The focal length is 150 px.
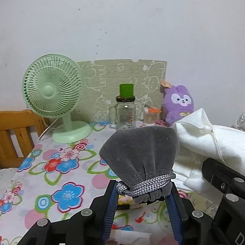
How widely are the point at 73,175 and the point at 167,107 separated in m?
0.443

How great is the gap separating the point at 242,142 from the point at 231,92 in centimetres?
78.7

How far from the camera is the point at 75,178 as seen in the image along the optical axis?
1.198ft

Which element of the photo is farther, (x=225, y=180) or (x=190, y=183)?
(x=190, y=183)

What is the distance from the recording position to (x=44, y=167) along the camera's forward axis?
1.343 feet

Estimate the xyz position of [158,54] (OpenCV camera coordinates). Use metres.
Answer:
(0.147, -0.306, 0.601)

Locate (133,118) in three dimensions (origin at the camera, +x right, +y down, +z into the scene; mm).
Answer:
(43, -16, 571)

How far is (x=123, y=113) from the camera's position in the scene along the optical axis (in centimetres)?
55.3

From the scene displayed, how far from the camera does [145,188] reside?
0.290ft

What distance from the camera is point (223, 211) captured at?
0.151ft

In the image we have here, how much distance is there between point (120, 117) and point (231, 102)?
0.632 m

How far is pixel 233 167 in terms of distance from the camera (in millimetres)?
83

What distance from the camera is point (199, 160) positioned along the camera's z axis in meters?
0.107

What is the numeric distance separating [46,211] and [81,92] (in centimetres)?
35.6

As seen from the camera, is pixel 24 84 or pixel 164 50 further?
pixel 164 50

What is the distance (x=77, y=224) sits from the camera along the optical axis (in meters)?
0.061

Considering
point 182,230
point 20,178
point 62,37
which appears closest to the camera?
point 182,230

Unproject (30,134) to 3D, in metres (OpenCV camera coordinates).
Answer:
(-0.501, 0.048, 0.706)

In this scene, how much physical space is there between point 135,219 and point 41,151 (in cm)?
41.1

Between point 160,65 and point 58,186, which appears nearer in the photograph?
point 58,186

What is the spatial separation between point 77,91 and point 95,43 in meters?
0.267

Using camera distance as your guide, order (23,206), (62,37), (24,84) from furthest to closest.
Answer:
(62,37), (24,84), (23,206)

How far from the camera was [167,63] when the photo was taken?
0.617 meters
